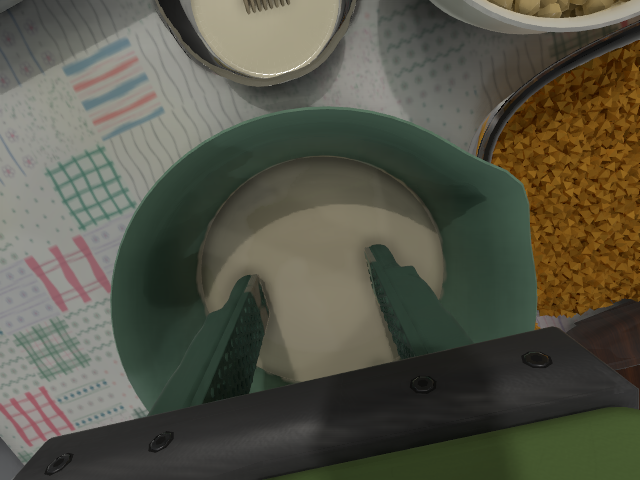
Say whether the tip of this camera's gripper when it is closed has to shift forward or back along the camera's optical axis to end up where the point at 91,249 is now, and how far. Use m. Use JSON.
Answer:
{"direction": "forward", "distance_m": 0.033}

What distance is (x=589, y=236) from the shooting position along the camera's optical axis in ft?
0.635

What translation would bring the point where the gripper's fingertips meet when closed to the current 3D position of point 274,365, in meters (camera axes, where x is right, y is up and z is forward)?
(-0.024, -0.052, 0.020)

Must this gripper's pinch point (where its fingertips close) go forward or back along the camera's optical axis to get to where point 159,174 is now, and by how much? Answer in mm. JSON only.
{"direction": "forward", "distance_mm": 21}

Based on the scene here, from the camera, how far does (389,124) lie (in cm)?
11.9

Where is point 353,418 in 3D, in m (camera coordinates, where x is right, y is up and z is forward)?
(0.006, -0.031, 0.060)

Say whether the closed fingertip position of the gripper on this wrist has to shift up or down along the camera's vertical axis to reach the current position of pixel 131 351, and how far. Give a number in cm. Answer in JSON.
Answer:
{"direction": "down", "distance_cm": 2.4}

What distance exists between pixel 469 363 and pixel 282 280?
0.133 metres

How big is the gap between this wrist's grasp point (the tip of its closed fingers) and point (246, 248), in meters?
0.040

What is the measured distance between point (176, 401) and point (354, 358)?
128 mm

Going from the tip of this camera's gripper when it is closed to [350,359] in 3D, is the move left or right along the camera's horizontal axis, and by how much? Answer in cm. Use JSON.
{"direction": "right", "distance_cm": 2.0}

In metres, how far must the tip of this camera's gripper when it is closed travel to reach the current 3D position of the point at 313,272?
0.007

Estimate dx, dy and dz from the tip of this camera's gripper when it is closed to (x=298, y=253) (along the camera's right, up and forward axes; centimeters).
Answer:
(-0.9, 1.4, 0.2)

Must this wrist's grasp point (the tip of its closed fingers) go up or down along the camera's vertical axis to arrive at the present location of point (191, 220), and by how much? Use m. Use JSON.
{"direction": "up", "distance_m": 0.030}

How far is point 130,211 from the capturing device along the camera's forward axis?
0.212 meters

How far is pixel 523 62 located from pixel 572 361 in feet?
0.624

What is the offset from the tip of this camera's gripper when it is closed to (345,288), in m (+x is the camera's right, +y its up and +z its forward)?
(0.016, -0.005, 0.008)

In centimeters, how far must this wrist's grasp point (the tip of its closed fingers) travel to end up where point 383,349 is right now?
6.0

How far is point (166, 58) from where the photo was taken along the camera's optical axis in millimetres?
189

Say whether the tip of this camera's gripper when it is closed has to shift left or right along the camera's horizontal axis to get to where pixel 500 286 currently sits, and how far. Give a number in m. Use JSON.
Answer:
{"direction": "right", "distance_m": 0.078}
